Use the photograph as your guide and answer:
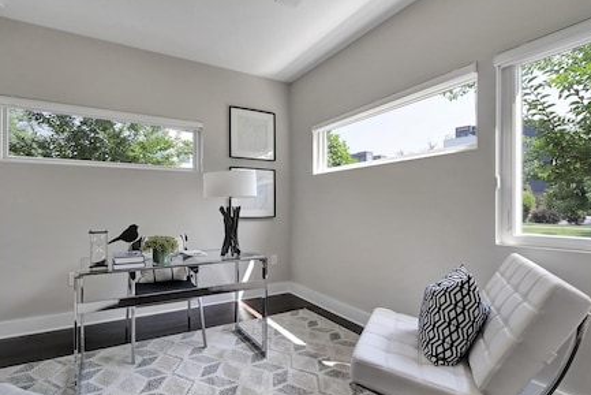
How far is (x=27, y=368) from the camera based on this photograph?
197 cm

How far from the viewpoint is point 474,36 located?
2.24 m

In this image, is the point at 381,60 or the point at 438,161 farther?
the point at 381,60

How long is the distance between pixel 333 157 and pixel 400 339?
214 cm

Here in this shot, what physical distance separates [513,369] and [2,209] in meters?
3.55

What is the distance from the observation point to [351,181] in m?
3.13

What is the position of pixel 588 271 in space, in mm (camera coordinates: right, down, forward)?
(1490, 385, 1722)

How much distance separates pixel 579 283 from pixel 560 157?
684 mm

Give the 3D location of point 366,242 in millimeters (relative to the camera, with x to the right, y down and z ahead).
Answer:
(632, 424, 2940)

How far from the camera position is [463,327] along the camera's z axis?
1551 mm

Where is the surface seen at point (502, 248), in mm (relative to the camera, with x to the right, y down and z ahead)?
(1261, 319, 2032)

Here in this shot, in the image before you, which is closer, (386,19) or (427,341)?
(427,341)

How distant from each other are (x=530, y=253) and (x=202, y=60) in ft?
10.9

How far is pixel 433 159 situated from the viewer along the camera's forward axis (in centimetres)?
242

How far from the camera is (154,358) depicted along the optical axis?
2182 millimetres

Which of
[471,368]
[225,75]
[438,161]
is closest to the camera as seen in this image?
[471,368]

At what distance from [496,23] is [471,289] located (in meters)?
1.67

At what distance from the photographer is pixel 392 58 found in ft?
9.14

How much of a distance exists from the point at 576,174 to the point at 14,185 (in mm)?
3968

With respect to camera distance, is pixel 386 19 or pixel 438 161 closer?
pixel 438 161

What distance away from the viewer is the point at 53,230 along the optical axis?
264 centimetres

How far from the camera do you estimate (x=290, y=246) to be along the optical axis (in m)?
4.01

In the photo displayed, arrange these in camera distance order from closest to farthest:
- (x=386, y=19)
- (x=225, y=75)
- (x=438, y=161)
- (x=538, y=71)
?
(x=538, y=71) → (x=438, y=161) → (x=386, y=19) → (x=225, y=75)
